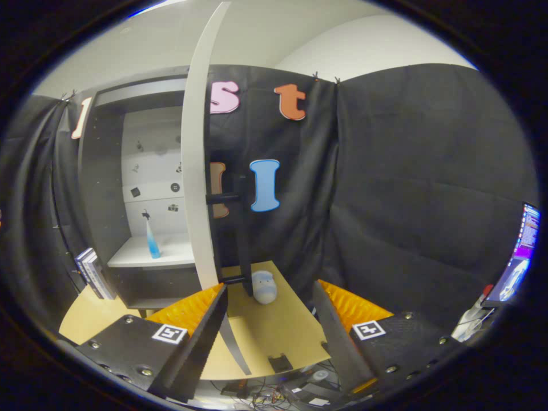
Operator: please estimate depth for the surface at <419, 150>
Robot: The camera is 523 mm from the surface at <419, 150>.
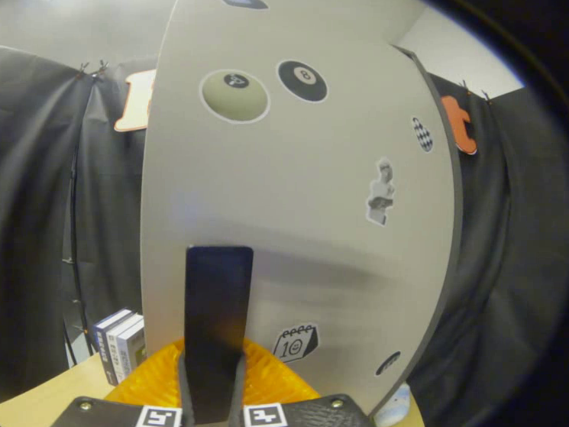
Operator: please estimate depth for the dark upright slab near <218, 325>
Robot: The camera is 106 mm from the dark upright slab near <218, 325>.
